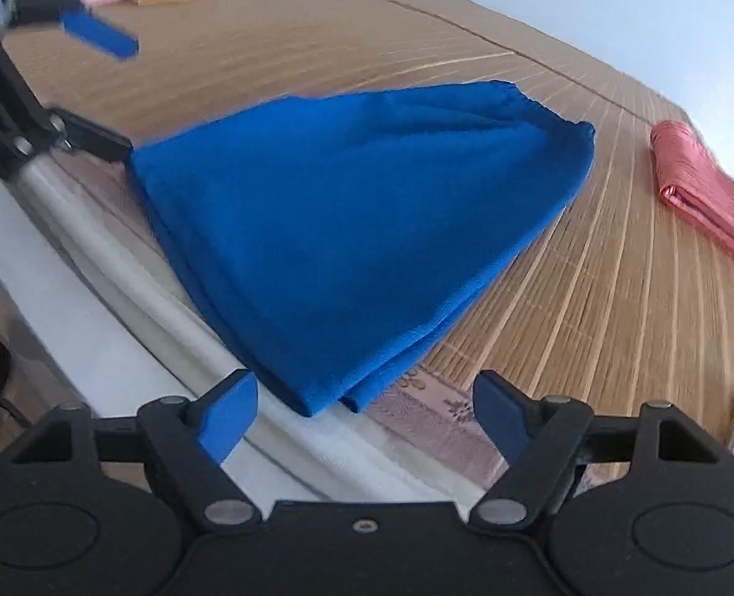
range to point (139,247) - 216 millimeters
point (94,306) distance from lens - 195 millimeters
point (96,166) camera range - 246 millimeters
